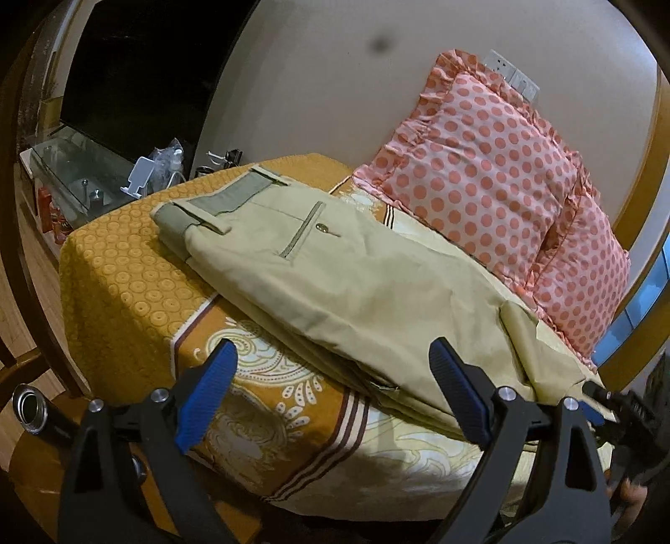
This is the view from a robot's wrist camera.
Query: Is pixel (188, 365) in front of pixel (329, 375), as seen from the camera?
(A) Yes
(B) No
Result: A
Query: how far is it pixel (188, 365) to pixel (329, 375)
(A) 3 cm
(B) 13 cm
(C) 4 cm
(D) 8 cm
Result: D
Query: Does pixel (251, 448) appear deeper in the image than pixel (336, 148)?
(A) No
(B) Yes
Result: A
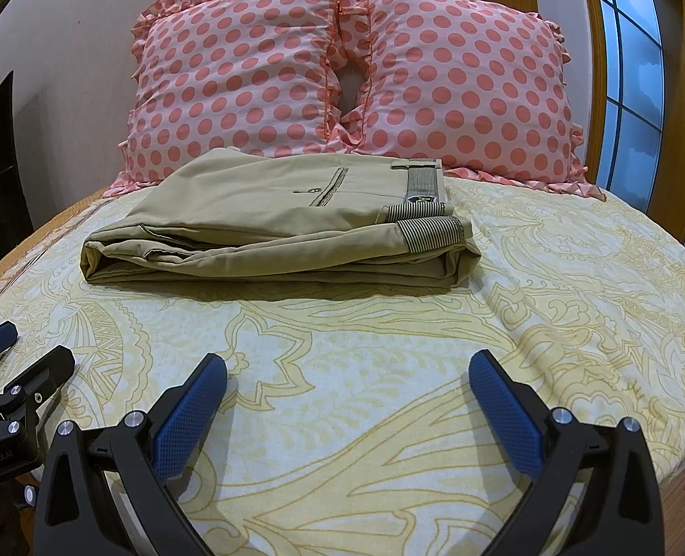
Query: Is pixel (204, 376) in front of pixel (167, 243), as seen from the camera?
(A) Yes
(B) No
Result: A
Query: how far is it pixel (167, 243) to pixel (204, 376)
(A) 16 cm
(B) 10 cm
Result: B
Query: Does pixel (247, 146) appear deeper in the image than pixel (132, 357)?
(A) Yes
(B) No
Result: A
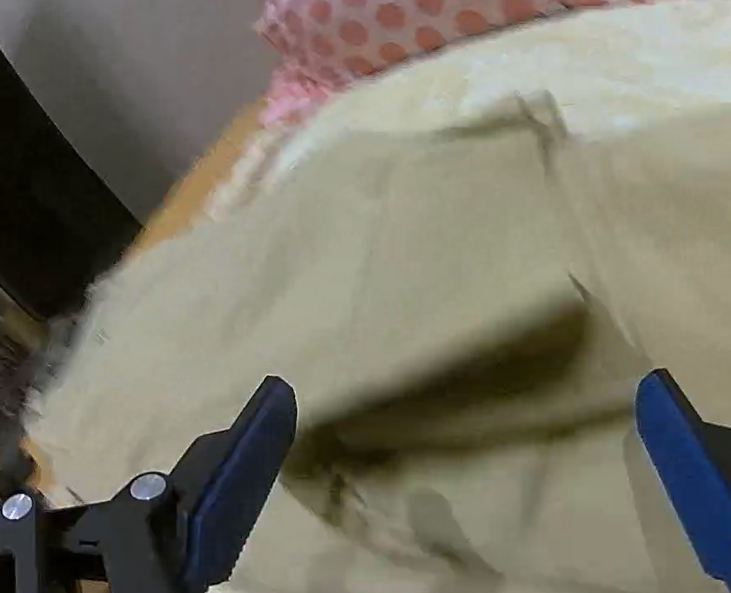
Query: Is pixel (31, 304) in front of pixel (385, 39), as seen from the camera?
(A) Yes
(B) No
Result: B
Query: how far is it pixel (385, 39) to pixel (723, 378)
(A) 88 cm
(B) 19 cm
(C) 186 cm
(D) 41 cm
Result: D
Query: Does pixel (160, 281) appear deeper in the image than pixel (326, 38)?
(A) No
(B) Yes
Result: A
